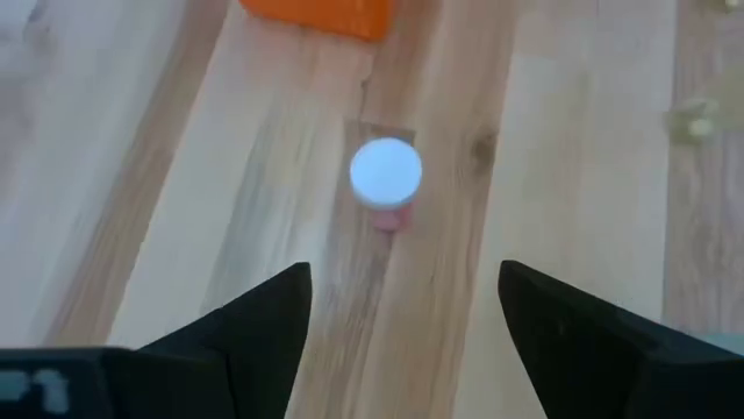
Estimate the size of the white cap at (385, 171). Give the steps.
Actual span: about 2.7 cm
Endpoints: (385, 137), (385, 208)
Span in the image = 208 - 137 = 71 px
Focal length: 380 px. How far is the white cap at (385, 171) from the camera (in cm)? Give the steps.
Distance = focal length * actual span / span in the image = 380 * 2.7 / 71 = 14.5 cm
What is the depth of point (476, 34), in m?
0.219
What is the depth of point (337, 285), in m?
0.189
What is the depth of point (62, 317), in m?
0.194
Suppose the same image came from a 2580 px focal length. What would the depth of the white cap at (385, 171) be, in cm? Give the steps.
Distance = focal length * actual span / span in the image = 2580 * 2.7 / 71 = 98.1 cm
